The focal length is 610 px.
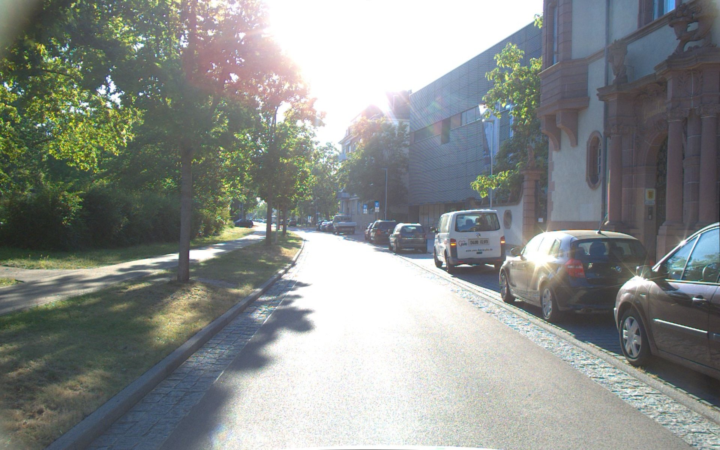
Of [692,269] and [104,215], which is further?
[104,215]

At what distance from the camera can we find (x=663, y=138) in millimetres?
16894

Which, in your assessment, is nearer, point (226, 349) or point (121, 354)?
point (121, 354)

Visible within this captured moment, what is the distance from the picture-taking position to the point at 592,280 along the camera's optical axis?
907cm

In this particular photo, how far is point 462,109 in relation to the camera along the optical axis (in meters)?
55.0

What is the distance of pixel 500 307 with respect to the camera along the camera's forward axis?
11424mm

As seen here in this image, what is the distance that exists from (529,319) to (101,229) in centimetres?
1703

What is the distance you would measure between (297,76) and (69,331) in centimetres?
587

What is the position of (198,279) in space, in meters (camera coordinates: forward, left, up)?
(13.44, 3.72, -1.23)

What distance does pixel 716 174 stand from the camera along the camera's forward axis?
1411 cm

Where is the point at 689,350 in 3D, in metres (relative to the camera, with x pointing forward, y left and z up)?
(5.87, -3.14, -1.19)

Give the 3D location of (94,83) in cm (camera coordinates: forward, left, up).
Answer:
(1036, 465, 226)

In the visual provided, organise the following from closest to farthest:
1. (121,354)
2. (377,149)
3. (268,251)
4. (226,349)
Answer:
(121,354) < (226,349) < (268,251) < (377,149)

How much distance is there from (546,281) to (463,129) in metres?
46.2

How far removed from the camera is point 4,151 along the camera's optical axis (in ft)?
61.1

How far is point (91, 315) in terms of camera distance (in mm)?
8286

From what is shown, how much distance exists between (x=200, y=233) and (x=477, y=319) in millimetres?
30785

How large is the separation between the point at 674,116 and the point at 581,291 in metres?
7.91

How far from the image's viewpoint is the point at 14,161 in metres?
18.5

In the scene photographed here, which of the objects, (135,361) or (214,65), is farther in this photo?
(214,65)

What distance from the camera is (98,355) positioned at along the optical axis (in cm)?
610

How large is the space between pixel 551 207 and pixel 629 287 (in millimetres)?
16618

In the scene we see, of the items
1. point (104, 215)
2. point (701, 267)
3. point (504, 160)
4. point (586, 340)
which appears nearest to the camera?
point (701, 267)
